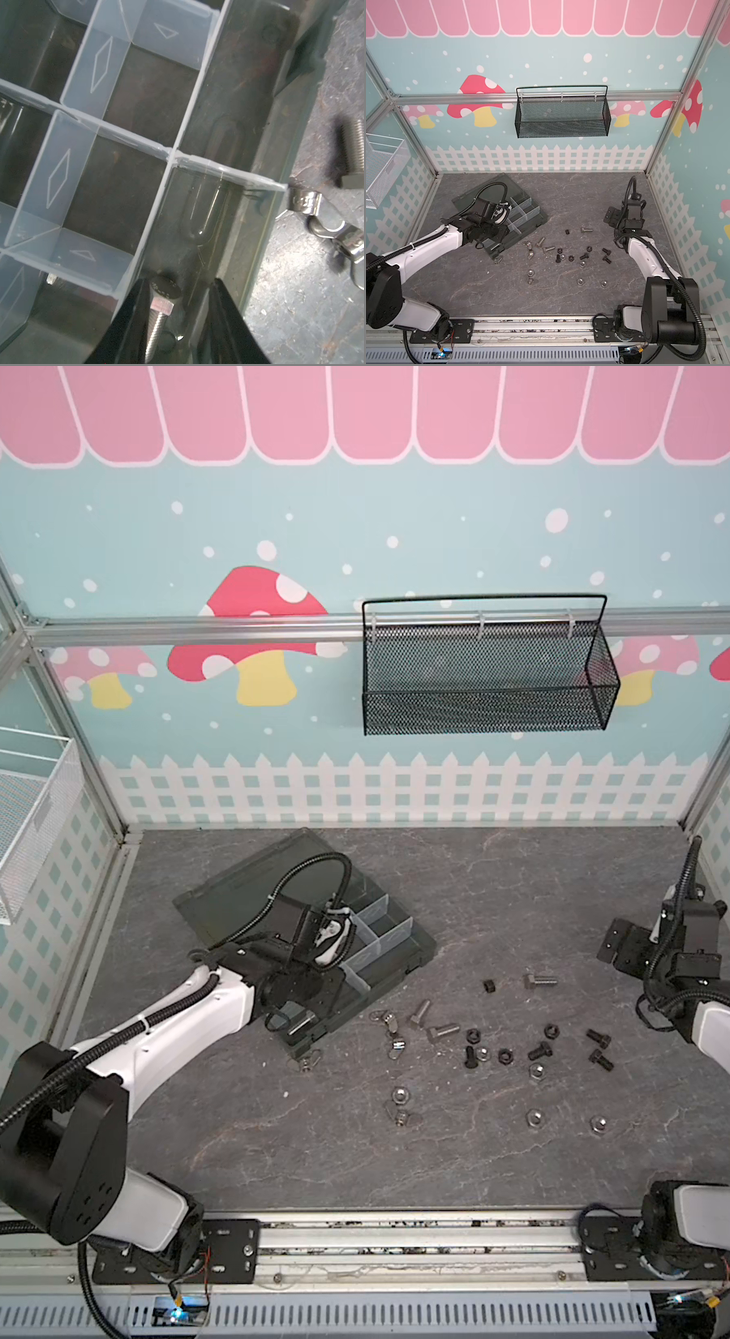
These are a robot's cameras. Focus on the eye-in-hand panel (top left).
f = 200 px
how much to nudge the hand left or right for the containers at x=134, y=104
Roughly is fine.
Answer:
Left: 3 cm
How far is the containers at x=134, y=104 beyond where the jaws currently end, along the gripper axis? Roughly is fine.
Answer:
11 cm
